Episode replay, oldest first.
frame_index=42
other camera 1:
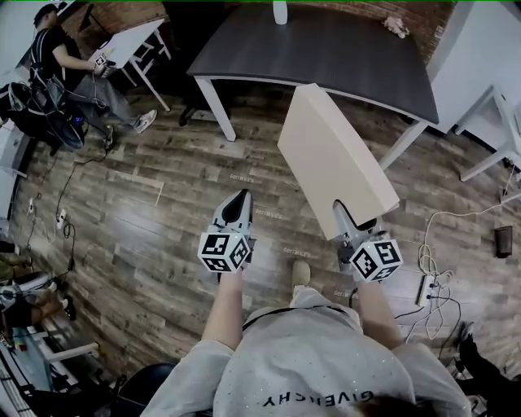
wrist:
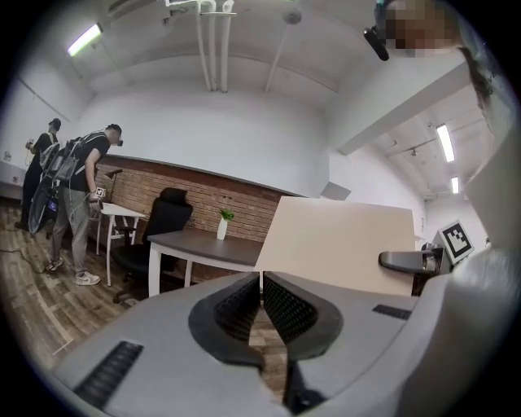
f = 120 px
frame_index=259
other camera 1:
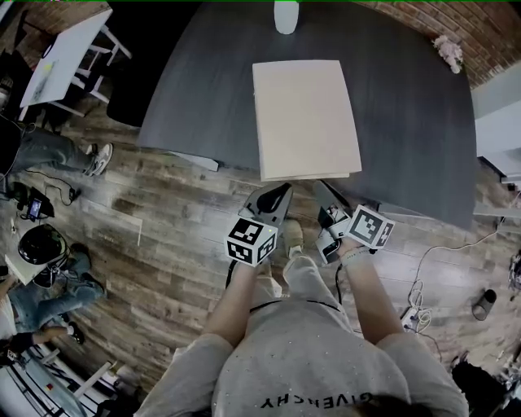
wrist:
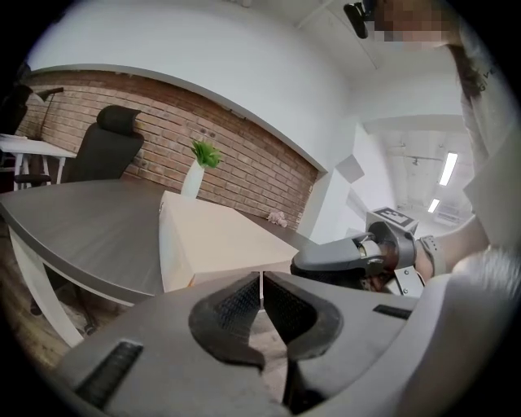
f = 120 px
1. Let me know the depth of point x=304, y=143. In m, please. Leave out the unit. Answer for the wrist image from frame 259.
0.97
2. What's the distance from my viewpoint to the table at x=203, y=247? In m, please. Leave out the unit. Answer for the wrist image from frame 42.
0.72
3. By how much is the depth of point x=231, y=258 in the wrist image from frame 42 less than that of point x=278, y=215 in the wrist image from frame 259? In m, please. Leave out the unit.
0.37
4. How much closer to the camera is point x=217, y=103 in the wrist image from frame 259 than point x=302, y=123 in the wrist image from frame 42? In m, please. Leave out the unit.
0.96
